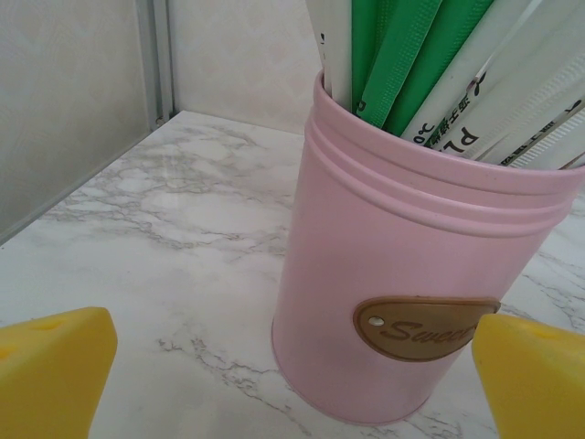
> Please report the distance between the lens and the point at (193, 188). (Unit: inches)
13.4 inches
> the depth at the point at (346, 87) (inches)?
4.4 inches
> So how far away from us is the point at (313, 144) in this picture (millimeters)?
132 millimeters
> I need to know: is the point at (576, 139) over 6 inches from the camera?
no
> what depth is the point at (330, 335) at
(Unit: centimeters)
15.3 centimeters
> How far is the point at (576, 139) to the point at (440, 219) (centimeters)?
3.9 centimeters
